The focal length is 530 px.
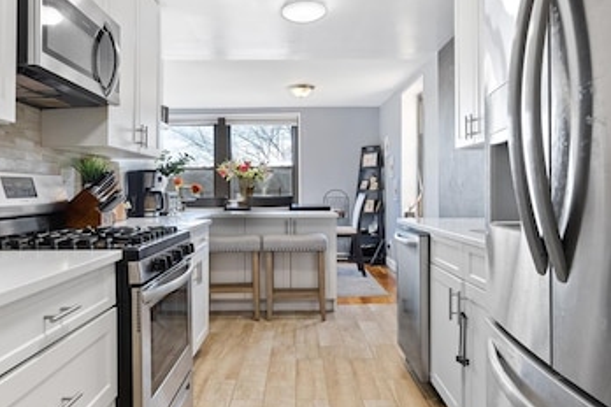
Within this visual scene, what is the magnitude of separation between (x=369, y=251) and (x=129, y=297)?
20.9 ft

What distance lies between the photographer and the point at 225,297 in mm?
4543

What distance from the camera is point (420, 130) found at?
7.05 metres

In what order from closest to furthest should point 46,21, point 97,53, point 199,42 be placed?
point 46,21 → point 97,53 → point 199,42

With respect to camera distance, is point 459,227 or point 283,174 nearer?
point 459,227

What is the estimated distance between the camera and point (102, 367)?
158cm

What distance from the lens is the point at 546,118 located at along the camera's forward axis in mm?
955

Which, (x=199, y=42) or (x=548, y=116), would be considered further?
(x=199, y=42)

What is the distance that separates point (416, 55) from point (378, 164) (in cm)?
347

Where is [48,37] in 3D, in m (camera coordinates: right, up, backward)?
(-0.86, 0.56, -1.72)

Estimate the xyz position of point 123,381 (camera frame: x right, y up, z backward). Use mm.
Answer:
(-584, -568, -1697)

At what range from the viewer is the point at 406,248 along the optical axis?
9.85 feet

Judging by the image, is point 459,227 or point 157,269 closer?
point 157,269

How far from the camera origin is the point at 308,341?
3.82 m

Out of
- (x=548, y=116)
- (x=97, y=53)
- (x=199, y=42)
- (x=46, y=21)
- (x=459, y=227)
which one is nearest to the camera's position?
(x=548, y=116)

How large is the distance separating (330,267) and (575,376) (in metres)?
3.74

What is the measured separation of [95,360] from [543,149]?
4.28ft

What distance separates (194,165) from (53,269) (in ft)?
24.3

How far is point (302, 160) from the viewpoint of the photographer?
337 inches

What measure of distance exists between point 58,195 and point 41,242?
2.49ft

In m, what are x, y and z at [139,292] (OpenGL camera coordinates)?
(-0.54, -0.28, -1.70)

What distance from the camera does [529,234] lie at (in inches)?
37.7

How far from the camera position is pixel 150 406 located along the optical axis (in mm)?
1770
